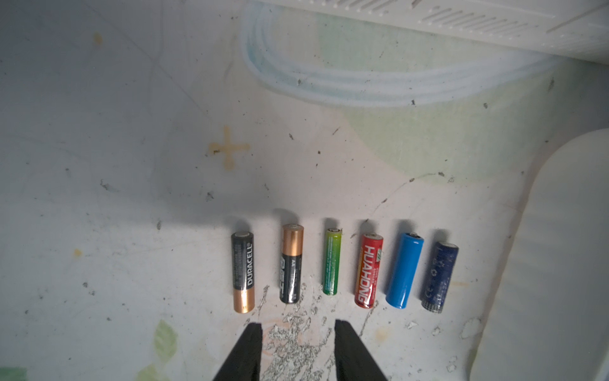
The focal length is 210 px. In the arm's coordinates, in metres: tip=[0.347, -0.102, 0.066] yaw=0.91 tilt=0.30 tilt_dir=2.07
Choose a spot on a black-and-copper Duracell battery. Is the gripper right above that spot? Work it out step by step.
Black-and-copper Duracell battery: pixel (292, 230)
Spot straight below the gripper: (290, 272)
Error right in the image ≈ 0.002 m
Error up in the image ≈ 0.025 m
Image right, in the arm's axes = (cos(yaw), sin(yaw)) = (cos(0.91), sin(0.91)) = (0.614, 0.790)
Image up, in the arm's axes = (-sin(yaw), cos(yaw)) = (-0.790, 0.614)
Move = error right · image right + error up · image up = 0.002 · (0.614, 0.790) + 0.025 · (-0.790, 0.614) = (-0.019, 0.017) m
Target = tip + move = (0.347, -0.102) + (-0.019, 0.017) = (0.328, -0.085) m
Distance to move = √((-0.019)² + 0.017²) = 0.025 m
Lined up (within 0.02 m)? 0.025 ≥ 0.02, so no
